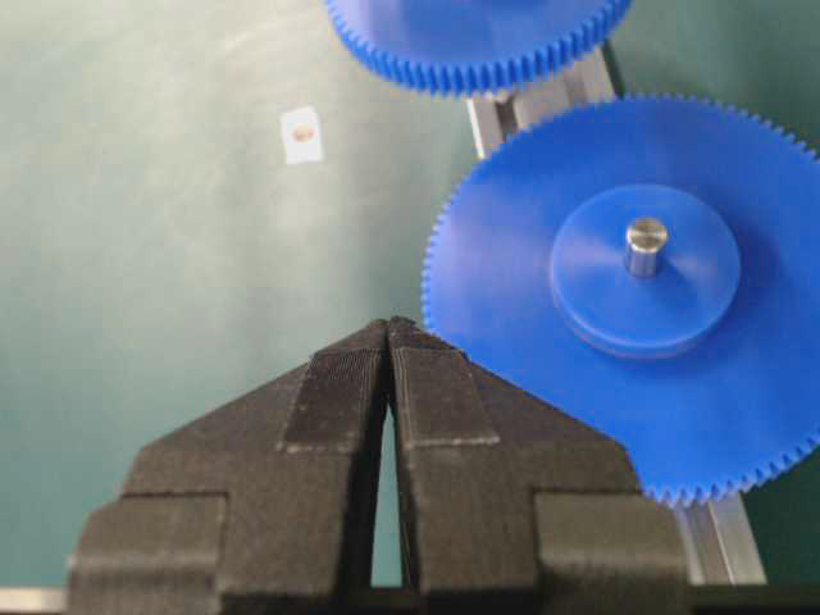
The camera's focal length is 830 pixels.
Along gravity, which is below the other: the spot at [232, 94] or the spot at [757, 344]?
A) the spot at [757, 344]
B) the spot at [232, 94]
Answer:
B
